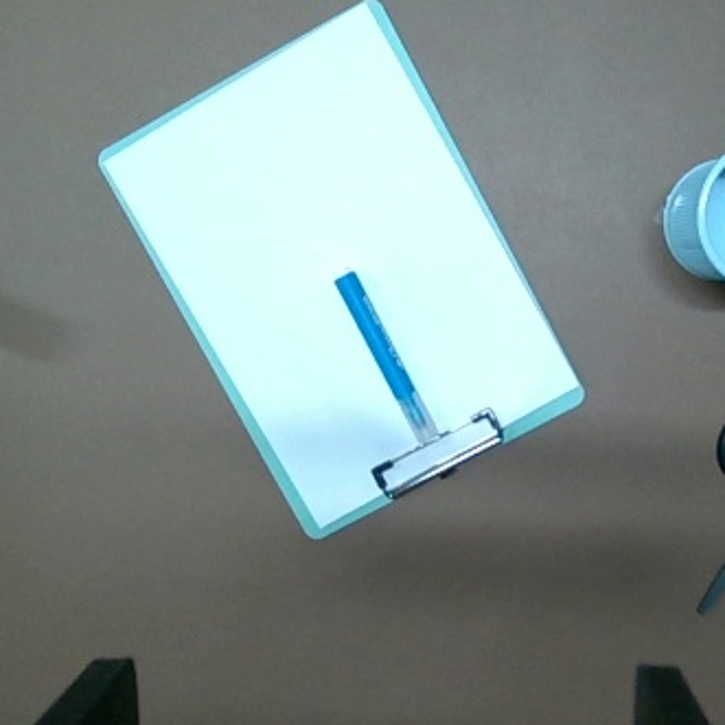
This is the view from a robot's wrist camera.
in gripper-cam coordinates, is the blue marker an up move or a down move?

Up

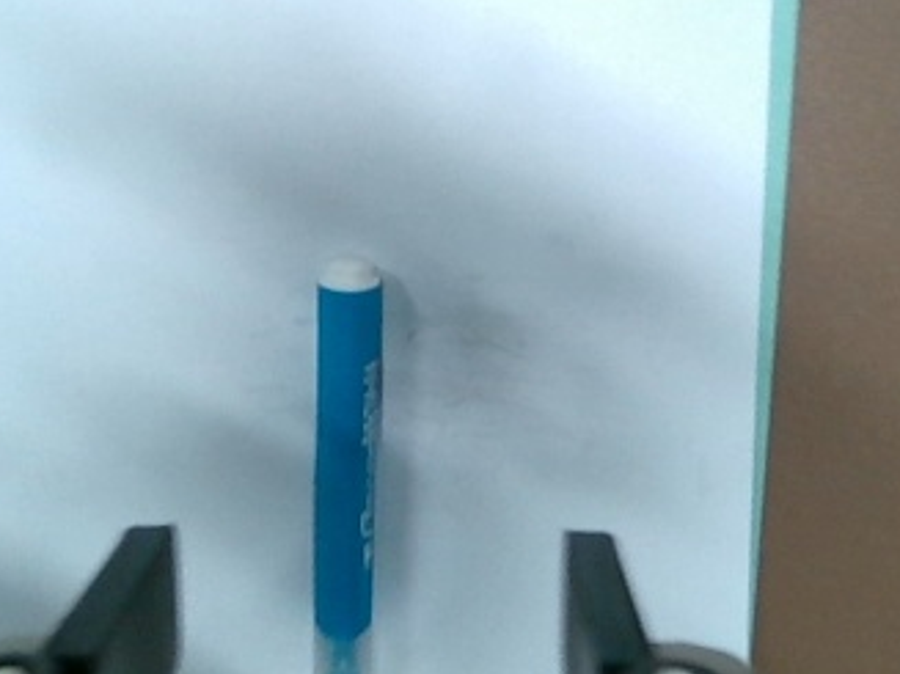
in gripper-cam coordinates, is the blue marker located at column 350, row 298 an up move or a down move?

Up

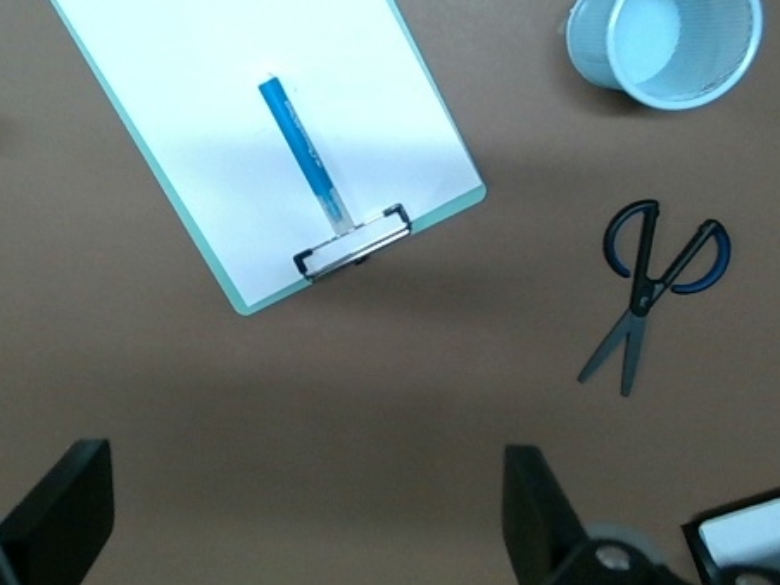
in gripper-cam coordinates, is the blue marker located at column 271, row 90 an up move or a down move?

Up

